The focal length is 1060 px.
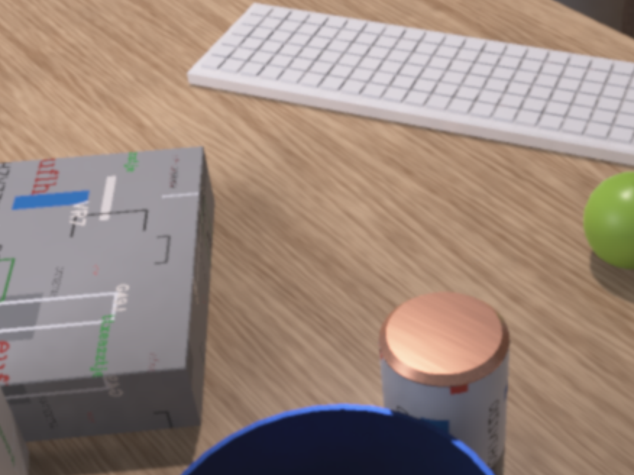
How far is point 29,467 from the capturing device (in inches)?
25.31

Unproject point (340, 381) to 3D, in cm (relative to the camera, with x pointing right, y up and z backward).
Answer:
(1.5, -9.1, -67.1)

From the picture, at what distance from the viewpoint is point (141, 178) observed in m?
0.767

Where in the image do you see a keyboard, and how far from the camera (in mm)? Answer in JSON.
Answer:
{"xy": [463, 86], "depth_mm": 893}

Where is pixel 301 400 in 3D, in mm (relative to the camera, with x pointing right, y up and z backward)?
(-10, -102, -662)

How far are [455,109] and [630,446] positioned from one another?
35.0cm

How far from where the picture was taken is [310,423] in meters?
0.535

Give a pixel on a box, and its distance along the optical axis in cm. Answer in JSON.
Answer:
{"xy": [91, 288], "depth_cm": 68.1}

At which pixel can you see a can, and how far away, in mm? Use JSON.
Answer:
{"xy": [450, 370], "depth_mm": 506}

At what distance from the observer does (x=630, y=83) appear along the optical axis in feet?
2.881

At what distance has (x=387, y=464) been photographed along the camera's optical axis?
549mm

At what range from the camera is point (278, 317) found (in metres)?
0.721

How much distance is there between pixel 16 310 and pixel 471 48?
46.5 cm

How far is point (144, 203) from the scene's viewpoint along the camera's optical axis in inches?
29.30

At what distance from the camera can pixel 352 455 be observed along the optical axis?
55.1 centimetres
